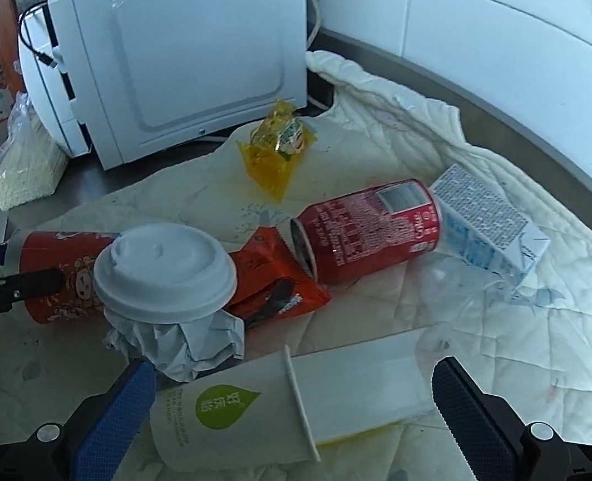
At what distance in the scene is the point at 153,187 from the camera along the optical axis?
36.7 centimetres

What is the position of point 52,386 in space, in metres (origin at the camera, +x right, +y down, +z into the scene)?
(-0.199, 0.114, 0.207)

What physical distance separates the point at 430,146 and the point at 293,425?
0.963ft

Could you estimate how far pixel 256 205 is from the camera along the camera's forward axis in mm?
342

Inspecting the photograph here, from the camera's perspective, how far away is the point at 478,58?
0.902ft

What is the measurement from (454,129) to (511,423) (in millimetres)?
256

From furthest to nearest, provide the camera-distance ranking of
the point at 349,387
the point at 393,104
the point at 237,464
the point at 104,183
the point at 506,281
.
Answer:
the point at 104,183 → the point at 393,104 → the point at 506,281 → the point at 349,387 → the point at 237,464

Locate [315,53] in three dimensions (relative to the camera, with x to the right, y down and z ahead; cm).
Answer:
(2.3, -22.2, 36.3)

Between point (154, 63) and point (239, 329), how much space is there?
312 mm

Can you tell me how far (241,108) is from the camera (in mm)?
427

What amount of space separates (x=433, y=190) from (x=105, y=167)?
1.242 feet

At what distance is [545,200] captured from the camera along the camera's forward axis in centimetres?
22.2

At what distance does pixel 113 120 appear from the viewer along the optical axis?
1.145 ft

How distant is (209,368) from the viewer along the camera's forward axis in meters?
0.18

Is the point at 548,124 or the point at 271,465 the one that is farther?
the point at 548,124

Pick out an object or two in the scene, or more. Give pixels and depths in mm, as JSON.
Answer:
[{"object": "white paper cup", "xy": [230, 415], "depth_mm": 151}, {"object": "microwave", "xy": [191, 53], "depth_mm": 341}]

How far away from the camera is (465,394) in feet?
0.26

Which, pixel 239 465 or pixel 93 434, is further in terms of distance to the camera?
pixel 239 465
